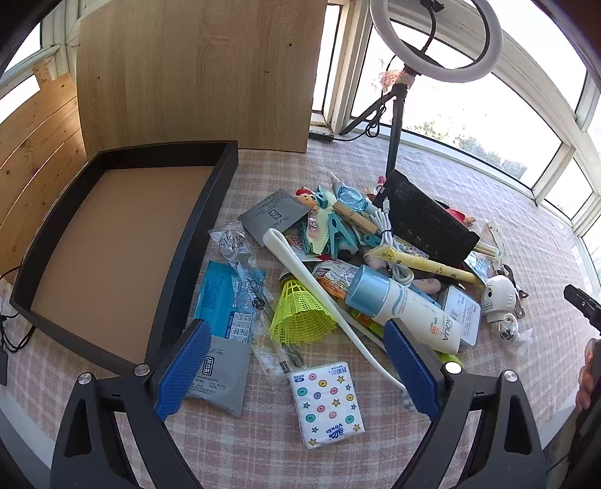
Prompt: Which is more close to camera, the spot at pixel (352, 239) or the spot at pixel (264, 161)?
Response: The spot at pixel (352, 239) is closer to the camera.

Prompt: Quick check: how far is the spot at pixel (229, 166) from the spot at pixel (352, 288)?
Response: Straight line: 252 mm.

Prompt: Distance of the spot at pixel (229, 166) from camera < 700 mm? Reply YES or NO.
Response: YES

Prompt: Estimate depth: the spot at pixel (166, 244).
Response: The camera is 266 mm from the spot at pixel (166, 244).

